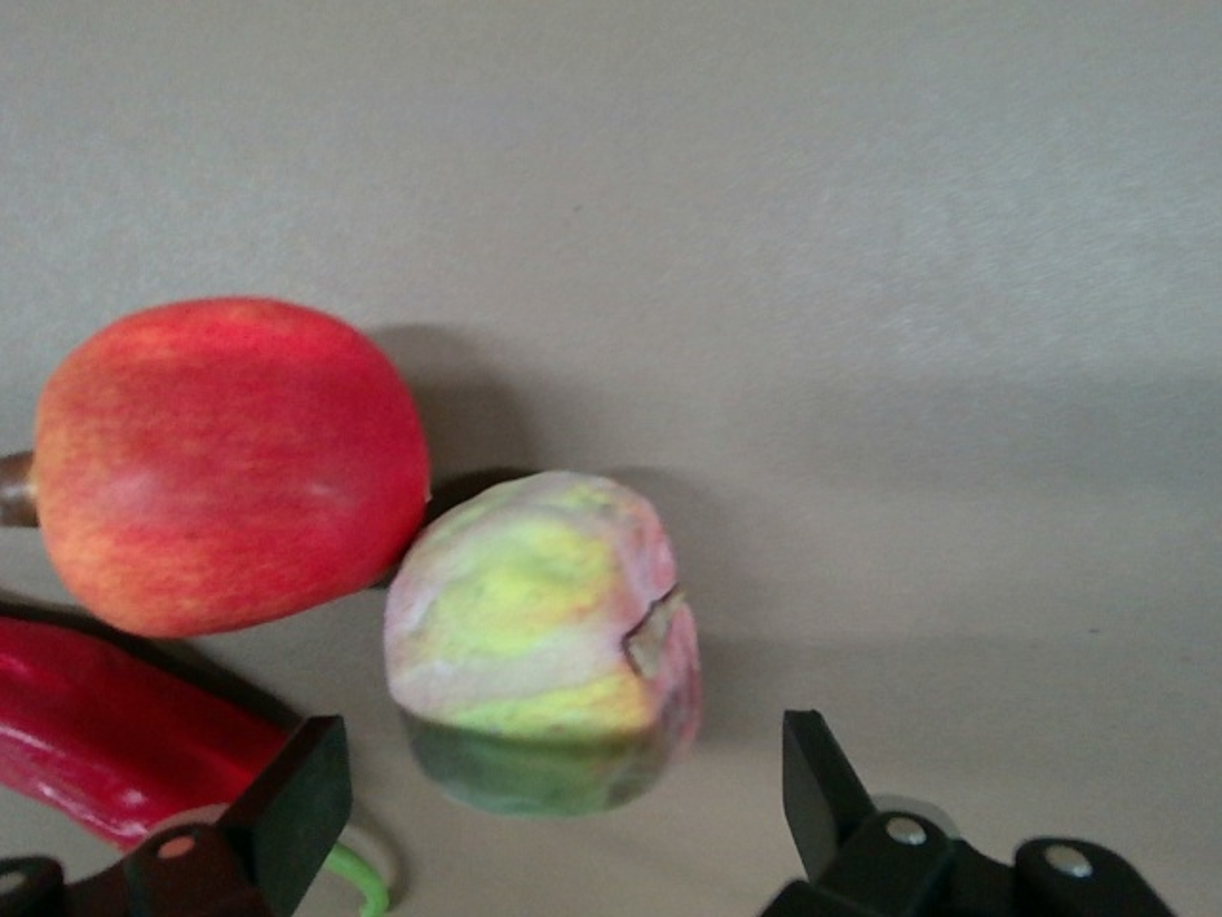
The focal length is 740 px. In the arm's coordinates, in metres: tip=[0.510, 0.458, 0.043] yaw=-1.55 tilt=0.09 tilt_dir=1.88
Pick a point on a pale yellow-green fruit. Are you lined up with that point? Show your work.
Pale yellow-green fruit: at (545, 640)
Spot straight below the gripper: (566, 730)
Error right in the image ≈ 0.002 m
Error up in the image ≈ 0.032 m
Image right, in the arm's axes = (cos(yaw), sin(yaw)) = (cos(-1.55), sin(-1.55)) = (0.021, -1.000)
Image up, in the arm's axes = (-sin(yaw), cos(yaw)) = (1.000, 0.021)
Move = error right × image right + error up × image up = 0.002 × (0.021, -1.000) + 0.032 × (1.000, 0.021) = (0.032, -0.001) m
Target = tip + move = (0.510, 0.458) + (0.032, -0.001) = (0.542, 0.457) m
Length of the move = √(0.032² + (-0.001)²) = 0.032 m
Lined up (within 0.02 m)? 0.032 ≥ 0.02, so no
